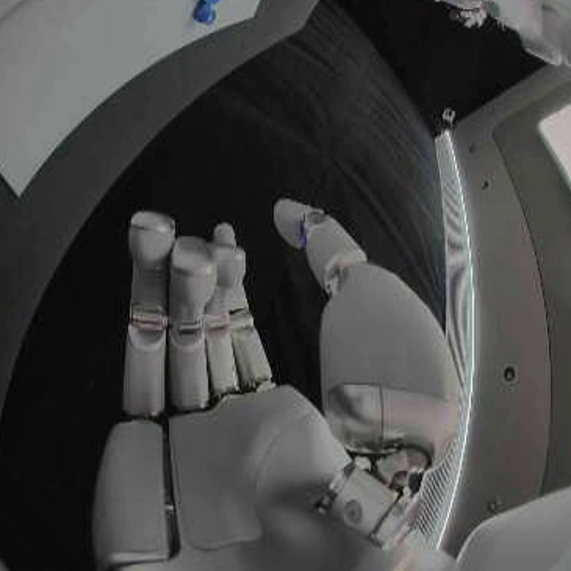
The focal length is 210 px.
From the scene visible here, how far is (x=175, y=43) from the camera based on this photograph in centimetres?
15.2

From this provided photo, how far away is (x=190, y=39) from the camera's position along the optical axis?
16.8 centimetres

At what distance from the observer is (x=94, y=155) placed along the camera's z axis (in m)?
0.153

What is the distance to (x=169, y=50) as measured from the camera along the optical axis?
0.153 metres

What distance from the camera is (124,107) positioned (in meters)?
0.154

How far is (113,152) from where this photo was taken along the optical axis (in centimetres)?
18.4
